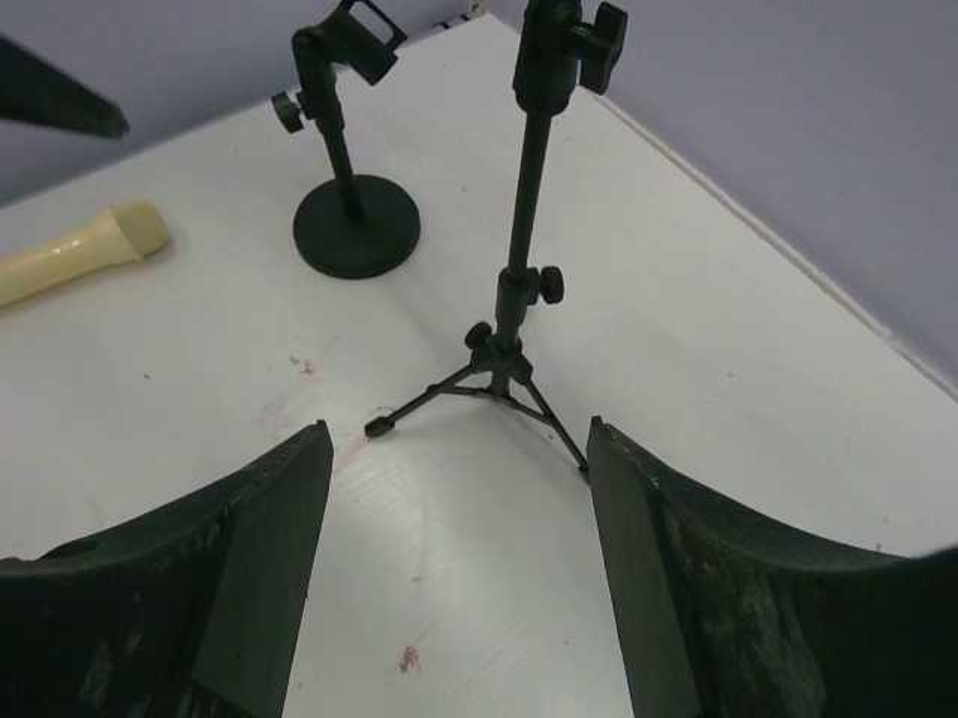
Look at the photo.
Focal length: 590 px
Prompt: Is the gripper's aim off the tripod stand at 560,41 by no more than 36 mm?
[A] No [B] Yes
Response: [A] No

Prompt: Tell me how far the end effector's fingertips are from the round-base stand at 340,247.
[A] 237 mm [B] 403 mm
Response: [B] 403 mm

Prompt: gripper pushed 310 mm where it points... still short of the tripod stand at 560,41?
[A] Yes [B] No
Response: [B] No

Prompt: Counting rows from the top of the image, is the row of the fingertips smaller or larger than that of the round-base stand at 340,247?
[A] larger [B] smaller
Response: [A] larger

